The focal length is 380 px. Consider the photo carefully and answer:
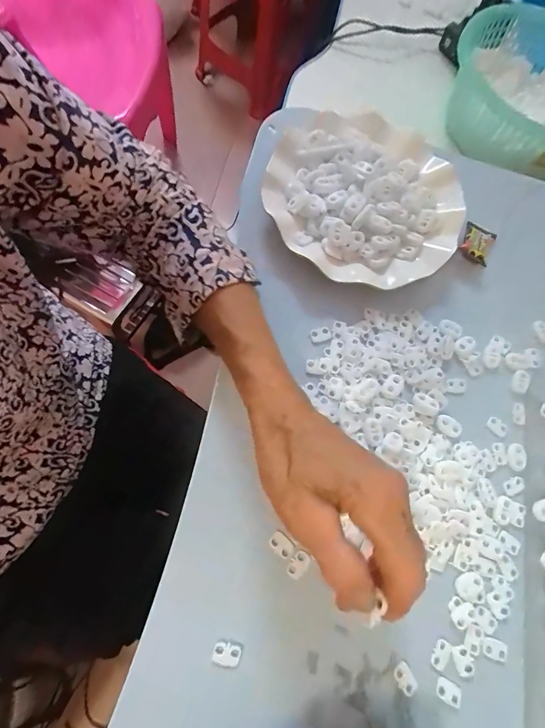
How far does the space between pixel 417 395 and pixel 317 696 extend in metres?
0.22

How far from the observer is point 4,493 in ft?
1.03

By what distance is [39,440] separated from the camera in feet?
1.15

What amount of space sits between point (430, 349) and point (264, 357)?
17.2 cm

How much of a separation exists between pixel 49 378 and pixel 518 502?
407mm

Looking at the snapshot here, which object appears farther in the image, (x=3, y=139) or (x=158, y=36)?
(x=158, y=36)

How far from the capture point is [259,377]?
9.22 inches

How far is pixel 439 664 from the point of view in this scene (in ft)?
0.86

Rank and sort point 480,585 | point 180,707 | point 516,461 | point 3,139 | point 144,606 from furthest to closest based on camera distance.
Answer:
point 144,606 > point 516,461 > point 480,585 > point 180,707 > point 3,139

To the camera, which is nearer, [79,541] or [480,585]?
[480,585]

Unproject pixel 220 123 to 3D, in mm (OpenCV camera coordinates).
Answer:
(-260, -1190, 1876)

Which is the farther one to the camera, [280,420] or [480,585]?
[480,585]

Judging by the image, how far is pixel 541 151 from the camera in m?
0.44

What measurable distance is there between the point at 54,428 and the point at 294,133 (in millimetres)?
363

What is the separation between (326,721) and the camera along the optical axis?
0.24 m

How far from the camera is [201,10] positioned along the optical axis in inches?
58.37

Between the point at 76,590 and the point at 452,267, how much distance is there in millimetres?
536

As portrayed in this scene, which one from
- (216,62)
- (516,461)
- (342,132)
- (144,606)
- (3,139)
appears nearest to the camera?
(3,139)

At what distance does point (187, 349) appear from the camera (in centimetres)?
115.0

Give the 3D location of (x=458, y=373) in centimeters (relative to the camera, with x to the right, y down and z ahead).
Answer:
(16.4, 0.8, 33.4)

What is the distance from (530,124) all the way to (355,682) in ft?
1.86

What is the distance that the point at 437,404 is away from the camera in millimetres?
316

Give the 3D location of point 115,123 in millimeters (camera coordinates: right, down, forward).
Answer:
(-111, -170, 268)
